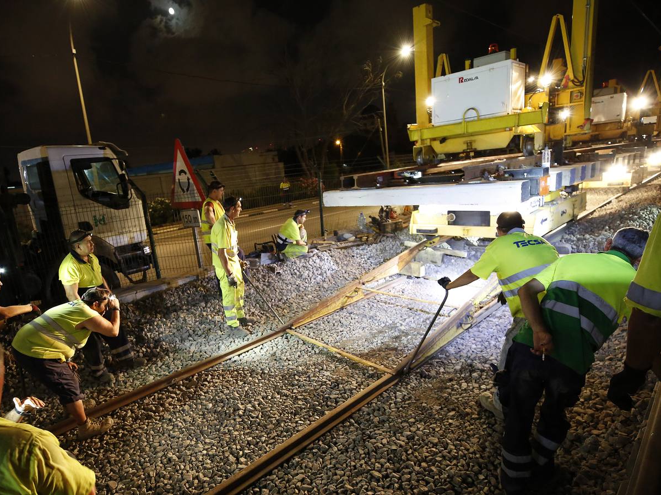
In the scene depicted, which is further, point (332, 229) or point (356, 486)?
point (332, 229)

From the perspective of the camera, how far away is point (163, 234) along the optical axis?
1221 cm

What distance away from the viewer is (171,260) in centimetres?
898

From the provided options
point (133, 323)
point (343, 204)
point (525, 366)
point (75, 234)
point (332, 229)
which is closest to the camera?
point (525, 366)

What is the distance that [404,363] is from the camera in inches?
152

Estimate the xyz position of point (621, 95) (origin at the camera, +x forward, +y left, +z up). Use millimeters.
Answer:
(14683, -10535, 5570)

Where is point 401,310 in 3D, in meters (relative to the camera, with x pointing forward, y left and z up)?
(5.63, -1.04, -0.95)

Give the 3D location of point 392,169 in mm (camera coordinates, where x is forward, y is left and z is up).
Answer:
(6461, -1035, 1346)

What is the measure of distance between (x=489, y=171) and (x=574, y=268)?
3.44m

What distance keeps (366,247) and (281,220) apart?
22.8 ft

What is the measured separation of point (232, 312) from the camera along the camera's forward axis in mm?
5128

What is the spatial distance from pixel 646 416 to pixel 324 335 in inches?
121

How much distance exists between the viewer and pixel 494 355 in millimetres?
4267

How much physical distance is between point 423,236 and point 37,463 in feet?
25.8

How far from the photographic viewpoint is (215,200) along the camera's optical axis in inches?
213

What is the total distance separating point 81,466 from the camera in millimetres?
1440

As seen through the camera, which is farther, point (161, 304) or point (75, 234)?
point (161, 304)

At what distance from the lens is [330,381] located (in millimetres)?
3877

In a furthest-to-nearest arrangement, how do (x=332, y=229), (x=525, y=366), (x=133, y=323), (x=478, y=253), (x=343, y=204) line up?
(x=332, y=229) > (x=478, y=253) > (x=343, y=204) > (x=133, y=323) > (x=525, y=366)

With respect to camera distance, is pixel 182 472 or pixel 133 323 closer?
pixel 182 472

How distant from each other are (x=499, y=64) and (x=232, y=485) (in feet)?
26.8

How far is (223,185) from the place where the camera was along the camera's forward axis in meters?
5.46

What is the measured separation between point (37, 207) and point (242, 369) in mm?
4912
